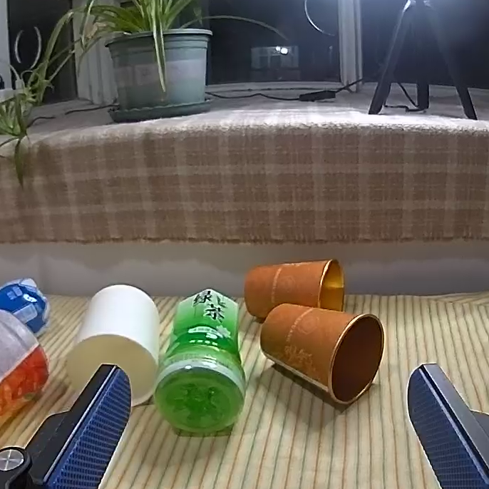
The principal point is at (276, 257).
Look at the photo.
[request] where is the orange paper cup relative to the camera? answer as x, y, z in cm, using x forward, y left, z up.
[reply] (30.6, -3.9, -7.0)
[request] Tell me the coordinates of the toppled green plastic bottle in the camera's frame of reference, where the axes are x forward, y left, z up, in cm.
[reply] (28.6, 4.5, -7.2)
